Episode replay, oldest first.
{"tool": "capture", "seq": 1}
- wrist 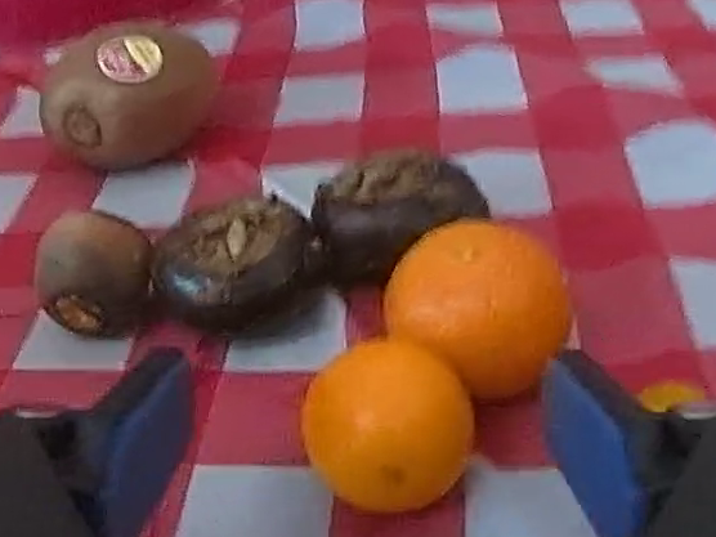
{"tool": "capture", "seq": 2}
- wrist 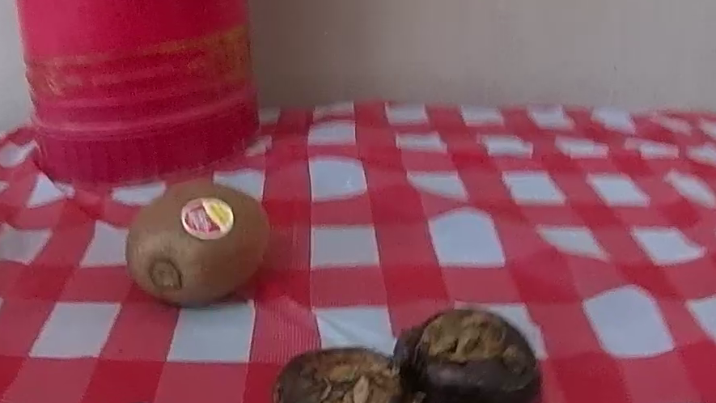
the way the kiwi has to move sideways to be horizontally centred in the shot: right.
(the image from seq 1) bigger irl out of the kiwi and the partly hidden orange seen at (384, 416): the kiwi
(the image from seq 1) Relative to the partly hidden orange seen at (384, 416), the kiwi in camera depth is farther.
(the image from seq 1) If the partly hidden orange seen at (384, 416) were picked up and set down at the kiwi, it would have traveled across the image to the left.
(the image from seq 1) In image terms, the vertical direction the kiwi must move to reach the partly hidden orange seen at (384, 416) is down.
